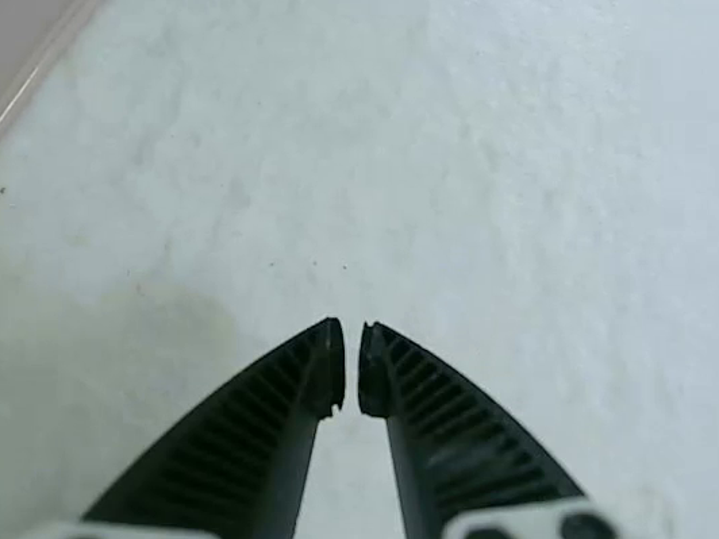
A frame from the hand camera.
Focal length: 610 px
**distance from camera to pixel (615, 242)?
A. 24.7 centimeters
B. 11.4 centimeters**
A

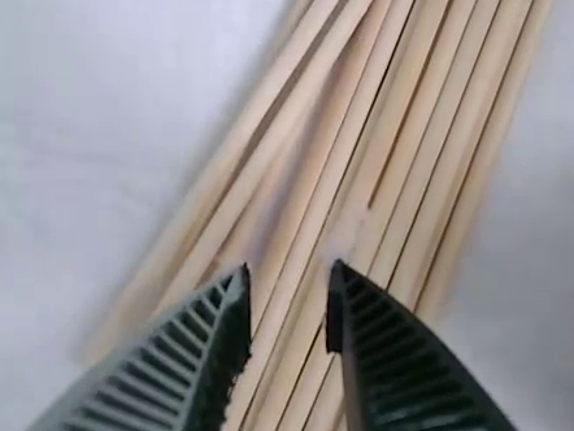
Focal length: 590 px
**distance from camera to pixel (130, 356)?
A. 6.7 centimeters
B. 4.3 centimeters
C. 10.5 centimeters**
C

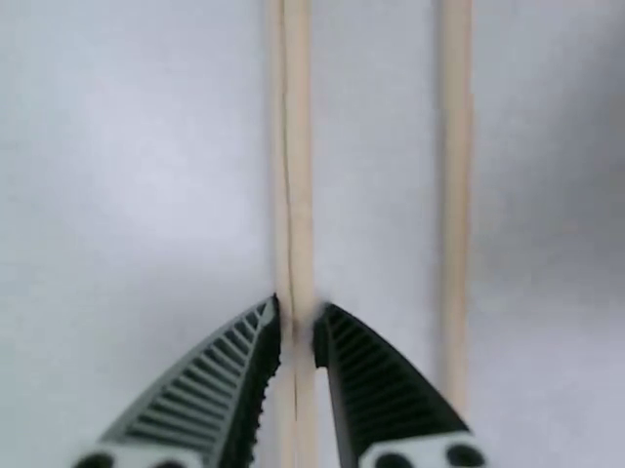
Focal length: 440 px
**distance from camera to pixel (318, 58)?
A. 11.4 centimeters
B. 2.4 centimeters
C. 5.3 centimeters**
A

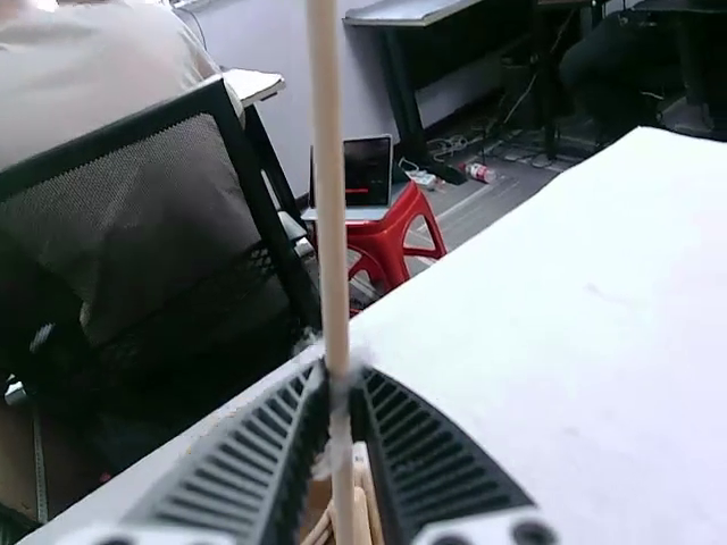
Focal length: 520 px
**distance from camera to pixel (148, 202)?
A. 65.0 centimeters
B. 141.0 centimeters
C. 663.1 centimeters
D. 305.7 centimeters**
A

